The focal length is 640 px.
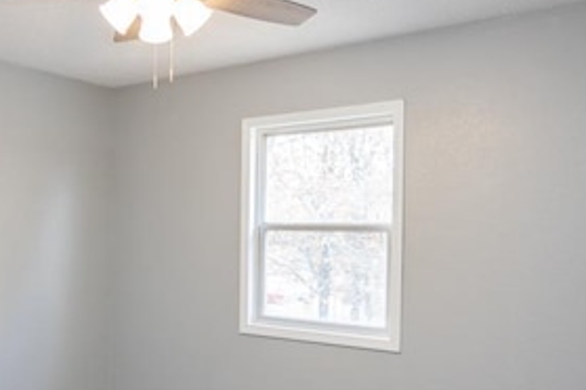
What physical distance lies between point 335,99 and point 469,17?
0.78m

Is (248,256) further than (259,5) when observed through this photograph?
Yes

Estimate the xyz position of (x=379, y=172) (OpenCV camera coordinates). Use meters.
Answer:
(0.45, -0.11, 3.74)

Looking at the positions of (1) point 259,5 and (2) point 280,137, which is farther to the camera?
(2) point 280,137

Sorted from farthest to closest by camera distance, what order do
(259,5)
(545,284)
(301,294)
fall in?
(301,294) → (545,284) → (259,5)

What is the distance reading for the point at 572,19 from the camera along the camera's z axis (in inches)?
128

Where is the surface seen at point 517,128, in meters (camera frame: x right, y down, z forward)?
(1.02, -0.30, 3.34)

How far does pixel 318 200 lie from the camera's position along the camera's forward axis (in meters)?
3.92

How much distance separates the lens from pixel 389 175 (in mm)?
3699

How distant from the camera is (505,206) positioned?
333 cm

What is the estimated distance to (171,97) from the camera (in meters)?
4.35

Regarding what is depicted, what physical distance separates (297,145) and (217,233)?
745mm

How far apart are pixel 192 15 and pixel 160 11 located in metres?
0.12

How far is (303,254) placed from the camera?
393 cm

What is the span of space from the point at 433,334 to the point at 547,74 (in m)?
1.34

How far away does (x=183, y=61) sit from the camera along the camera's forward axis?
3.96m

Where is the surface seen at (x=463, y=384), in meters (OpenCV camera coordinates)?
(0.82, 0.96, 3.35)

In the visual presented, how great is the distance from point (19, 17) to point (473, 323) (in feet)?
8.83

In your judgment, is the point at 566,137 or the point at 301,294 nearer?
the point at 566,137

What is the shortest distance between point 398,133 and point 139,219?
6.13ft

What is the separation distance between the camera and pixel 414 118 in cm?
357

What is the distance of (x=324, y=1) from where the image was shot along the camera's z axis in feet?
9.95

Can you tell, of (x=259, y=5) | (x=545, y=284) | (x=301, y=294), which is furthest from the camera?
(x=301, y=294)
